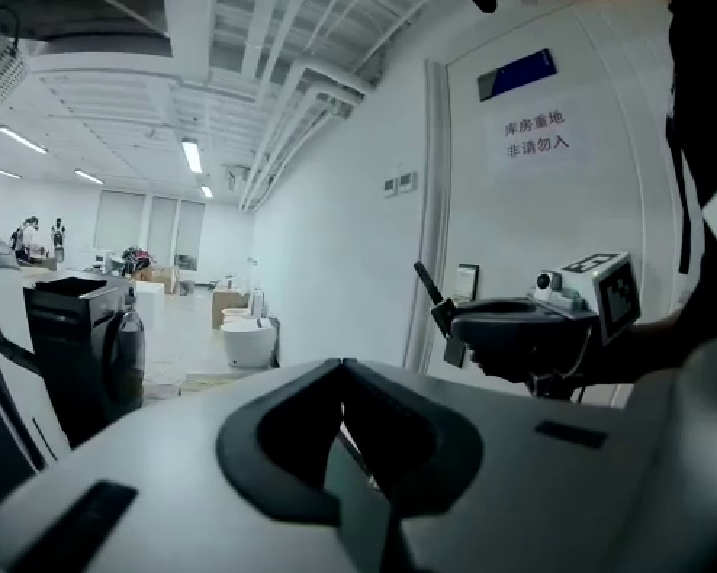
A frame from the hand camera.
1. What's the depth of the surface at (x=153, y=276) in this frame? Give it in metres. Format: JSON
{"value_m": 3.55}
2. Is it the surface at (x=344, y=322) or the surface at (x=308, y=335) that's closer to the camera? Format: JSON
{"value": "surface at (x=344, y=322)"}
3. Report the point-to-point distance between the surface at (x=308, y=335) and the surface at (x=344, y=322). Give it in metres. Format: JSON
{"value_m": 0.60}
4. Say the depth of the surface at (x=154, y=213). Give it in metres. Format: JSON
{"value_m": 3.45}
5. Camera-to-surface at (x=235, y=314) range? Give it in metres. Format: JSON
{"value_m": 2.85}
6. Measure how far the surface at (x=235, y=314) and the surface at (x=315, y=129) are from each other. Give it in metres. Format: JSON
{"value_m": 2.58}
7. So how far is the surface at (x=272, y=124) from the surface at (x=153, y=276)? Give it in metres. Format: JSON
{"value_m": 4.37}
